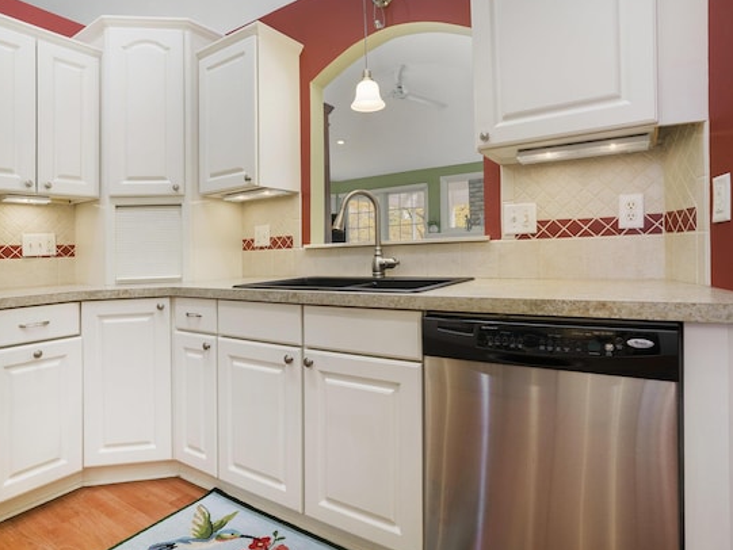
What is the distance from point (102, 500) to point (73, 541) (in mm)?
284

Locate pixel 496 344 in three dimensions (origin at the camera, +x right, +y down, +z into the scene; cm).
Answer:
(34, 18, 116)

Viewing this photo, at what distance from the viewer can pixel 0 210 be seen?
218 cm

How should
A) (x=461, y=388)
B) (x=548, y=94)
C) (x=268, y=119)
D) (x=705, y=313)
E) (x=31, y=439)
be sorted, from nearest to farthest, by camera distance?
(x=705, y=313), (x=461, y=388), (x=548, y=94), (x=31, y=439), (x=268, y=119)

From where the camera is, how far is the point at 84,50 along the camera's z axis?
219 centimetres

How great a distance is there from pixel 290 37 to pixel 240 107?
607mm

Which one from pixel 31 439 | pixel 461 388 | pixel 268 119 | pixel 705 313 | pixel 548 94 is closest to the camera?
pixel 705 313

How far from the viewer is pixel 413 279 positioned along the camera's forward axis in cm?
200

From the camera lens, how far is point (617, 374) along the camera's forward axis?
104 centimetres

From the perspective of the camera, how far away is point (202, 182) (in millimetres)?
2359

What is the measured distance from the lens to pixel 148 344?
2.00 meters

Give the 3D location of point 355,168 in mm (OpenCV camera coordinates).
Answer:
(-79, -743, 3044)

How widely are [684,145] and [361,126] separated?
2400 mm

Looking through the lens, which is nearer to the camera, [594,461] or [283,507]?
[594,461]

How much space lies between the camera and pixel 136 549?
1549 mm

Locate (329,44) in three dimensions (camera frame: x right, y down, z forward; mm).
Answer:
(-200, -1246, 2338)

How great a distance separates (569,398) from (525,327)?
20cm

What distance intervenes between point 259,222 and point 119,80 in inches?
40.5

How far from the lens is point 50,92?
6.86 feet

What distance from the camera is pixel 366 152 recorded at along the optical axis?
318cm

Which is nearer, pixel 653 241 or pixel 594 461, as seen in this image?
pixel 594 461

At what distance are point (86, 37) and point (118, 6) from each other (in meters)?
0.35

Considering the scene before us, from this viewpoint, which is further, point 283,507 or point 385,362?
point 283,507
